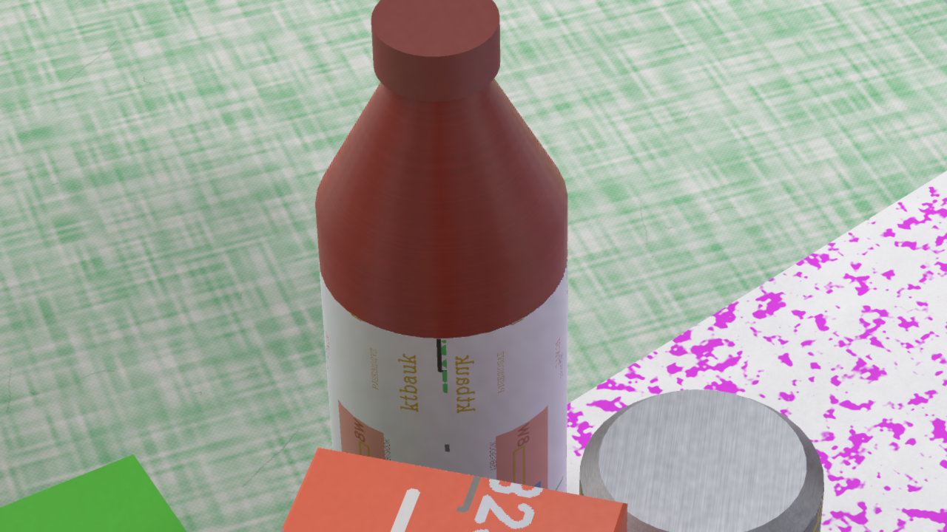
Give the depth of the bottle @ <445, 261> relative to the camera. (Unit: centimetres)
65.8

Say the depth of the point at <85, 477>. (Unit: centimetres)
73.2

Of the point at <917, 270> and the point at <758, 431>, which lies nearer to the camera?
point at <758, 431>

